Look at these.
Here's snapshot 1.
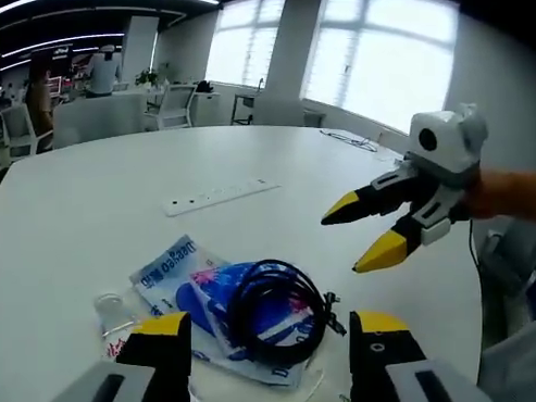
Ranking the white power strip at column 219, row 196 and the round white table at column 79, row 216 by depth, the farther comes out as the white power strip.
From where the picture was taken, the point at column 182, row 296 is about 230 mm away.
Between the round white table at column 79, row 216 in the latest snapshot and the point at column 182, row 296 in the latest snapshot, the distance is 271 mm.
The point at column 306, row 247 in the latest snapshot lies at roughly 377 mm from the camera.
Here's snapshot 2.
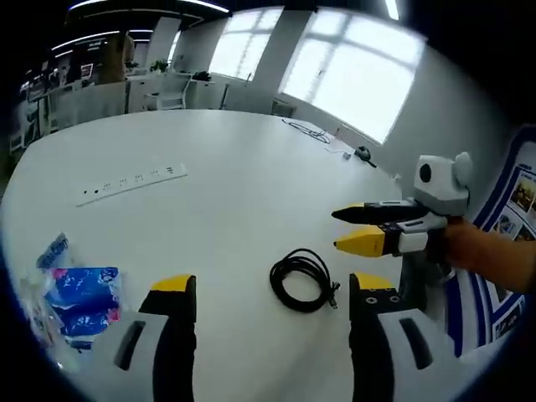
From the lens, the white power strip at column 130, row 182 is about 296 mm away.
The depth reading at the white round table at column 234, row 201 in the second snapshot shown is 382 mm.
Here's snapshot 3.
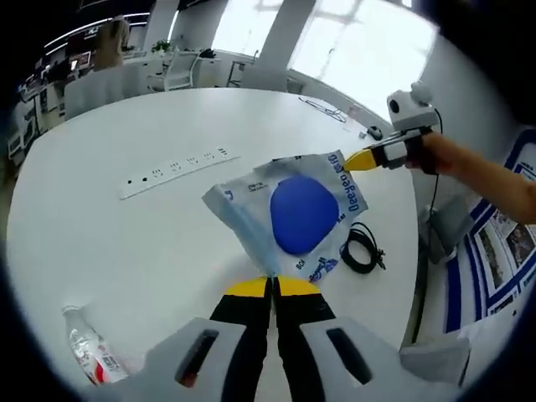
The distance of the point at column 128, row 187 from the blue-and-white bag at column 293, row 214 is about 301 mm.
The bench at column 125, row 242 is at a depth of 187 mm.
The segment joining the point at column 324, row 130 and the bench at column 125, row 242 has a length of 885 mm.
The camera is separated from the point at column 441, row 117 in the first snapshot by 160 mm.
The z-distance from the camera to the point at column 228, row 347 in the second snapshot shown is 159 mm.
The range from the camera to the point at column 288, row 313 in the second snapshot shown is 227 mm.
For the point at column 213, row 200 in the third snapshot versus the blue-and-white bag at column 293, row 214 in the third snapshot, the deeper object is the blue-and-white bag at column 293, row 214 in the third snapshot.
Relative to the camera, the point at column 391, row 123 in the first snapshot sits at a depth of 2132 mm.
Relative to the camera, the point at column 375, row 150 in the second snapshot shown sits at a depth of 1818 mm.
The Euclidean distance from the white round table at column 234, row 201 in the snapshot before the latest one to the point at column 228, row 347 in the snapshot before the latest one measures 289 mm.
